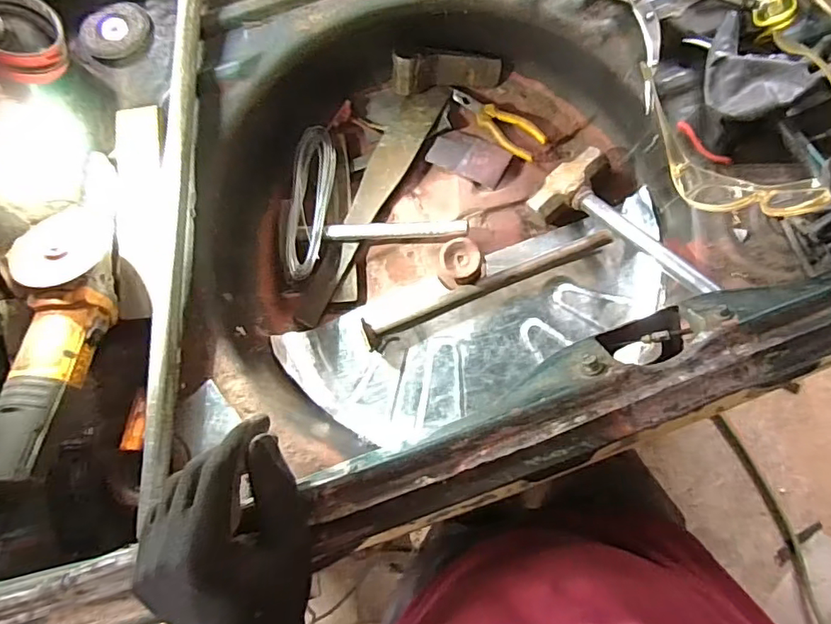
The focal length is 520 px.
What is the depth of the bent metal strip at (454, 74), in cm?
76.5
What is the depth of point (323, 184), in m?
0.734
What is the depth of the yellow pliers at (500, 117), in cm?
78.1
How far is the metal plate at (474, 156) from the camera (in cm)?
77.8
